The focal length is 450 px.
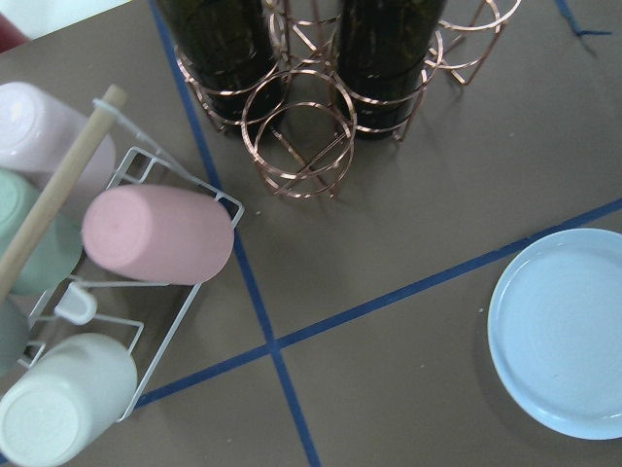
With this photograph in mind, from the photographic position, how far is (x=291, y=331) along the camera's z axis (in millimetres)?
433

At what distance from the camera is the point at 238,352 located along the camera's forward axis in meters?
0.432

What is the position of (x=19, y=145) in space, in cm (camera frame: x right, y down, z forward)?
(-19.6, -6.1, 30.3)

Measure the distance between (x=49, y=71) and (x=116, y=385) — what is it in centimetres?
35.6

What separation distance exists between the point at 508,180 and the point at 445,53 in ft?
0.485

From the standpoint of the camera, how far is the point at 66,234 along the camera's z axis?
1.169 ft

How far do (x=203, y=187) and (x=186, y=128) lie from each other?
0.066m

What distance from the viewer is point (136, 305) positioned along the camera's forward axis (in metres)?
0.442

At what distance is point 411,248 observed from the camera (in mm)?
441

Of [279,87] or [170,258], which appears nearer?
[170,258]

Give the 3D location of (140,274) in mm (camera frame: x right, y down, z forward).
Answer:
(-117, 26, 309)

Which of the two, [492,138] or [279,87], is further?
[492,138]

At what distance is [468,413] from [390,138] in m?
0.273

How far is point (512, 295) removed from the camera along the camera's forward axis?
0.429m

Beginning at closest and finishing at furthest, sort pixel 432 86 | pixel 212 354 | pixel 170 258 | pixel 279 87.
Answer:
pixel 170 258 < pixel 279 87 < pixel 212 354 < pixel 432 86

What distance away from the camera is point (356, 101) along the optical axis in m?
0.366

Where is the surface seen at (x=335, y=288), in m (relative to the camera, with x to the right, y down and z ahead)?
(0.024, 0.051, 0.438)

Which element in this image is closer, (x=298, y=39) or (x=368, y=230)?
(x=368, y=230)

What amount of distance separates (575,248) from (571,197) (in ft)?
0.171

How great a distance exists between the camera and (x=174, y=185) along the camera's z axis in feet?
1.503

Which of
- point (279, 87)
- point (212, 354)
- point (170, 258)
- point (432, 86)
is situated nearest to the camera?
point (170, 258)

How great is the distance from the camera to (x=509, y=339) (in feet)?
1.390

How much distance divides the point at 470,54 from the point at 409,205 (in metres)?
0.174
